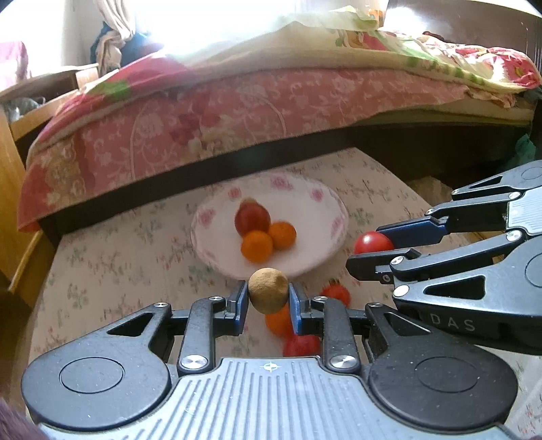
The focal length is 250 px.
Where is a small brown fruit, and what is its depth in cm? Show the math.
Pixel: (268, 294)
Endpoints: (268, 268), (268, 314)
Size in the image = 314 - 268 = 46 px
Actual size ~ 2.7 cm
Distance = focal length * actual size / size in the image = 250 * 2.7 / 46 = 14.7 cm
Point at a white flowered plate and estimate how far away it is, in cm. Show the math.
Pixel: (322, 217)
Endpoints: (190, 224), (348, 225)
Size in the image = sqrt((348 - 190)**2 + (225 - 224)**2) = 158 px
Actual size ~ 18.1 cm
Distance = focal length * actual size / size in the image = 250 * 18.1 / 158 = 28.6 cm
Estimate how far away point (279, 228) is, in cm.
27.7
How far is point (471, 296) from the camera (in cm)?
7.2
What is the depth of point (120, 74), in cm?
29.5
